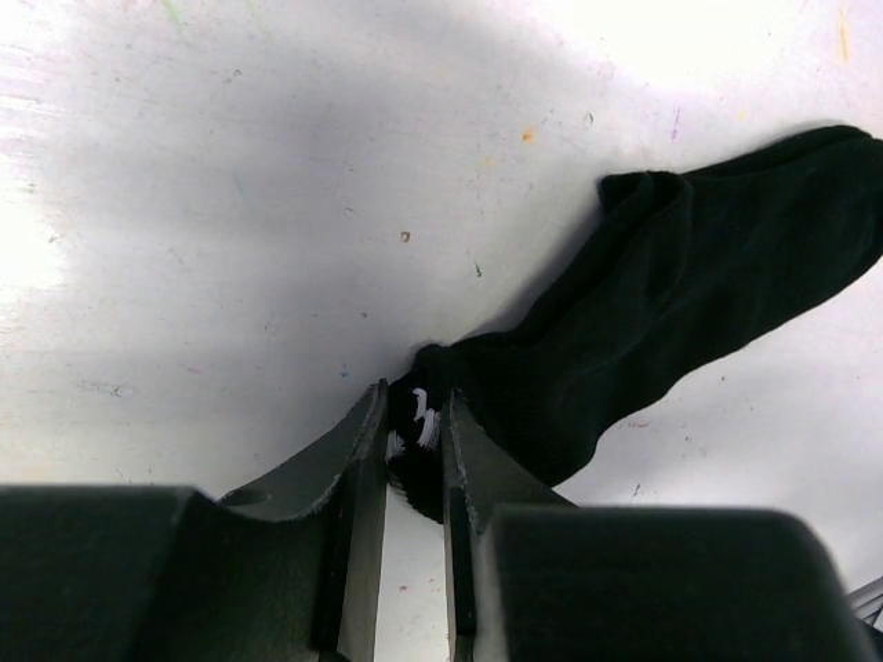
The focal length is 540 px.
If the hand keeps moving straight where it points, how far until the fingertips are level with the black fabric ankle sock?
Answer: Around 2.4 inches.
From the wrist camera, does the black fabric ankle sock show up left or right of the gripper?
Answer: Right.
